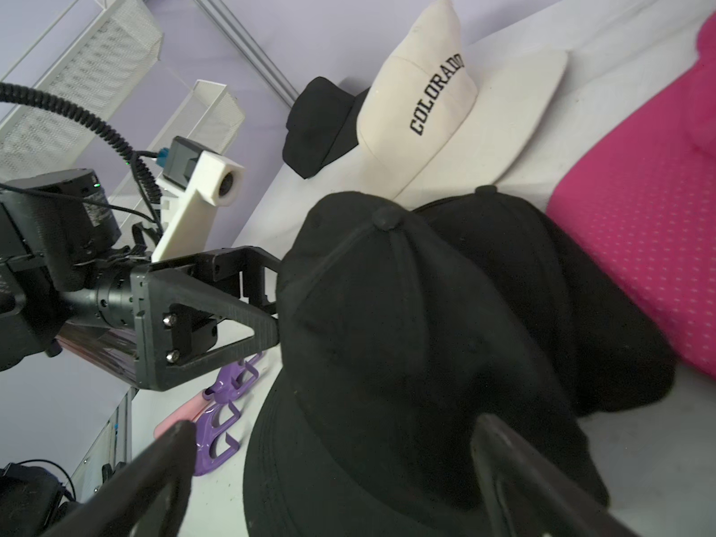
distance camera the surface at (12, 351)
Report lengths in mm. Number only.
202
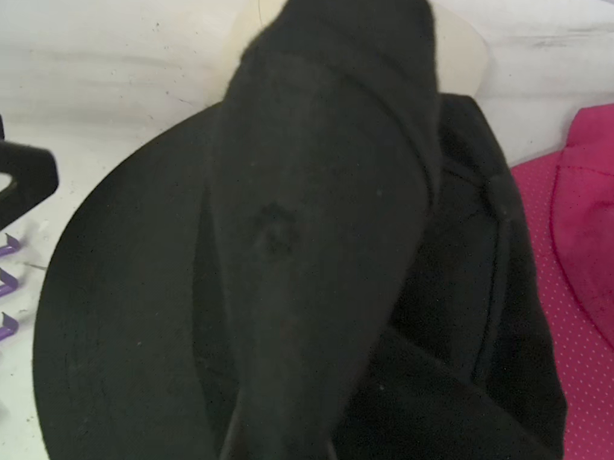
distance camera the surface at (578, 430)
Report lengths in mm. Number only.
255
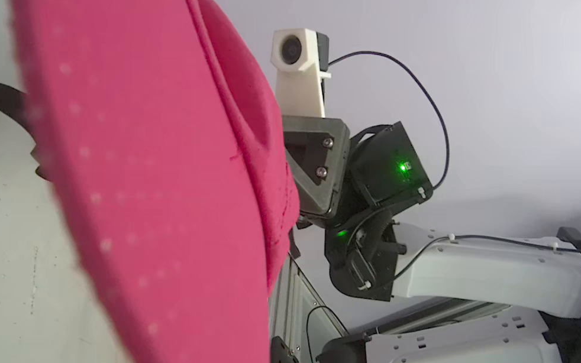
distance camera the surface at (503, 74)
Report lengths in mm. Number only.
641
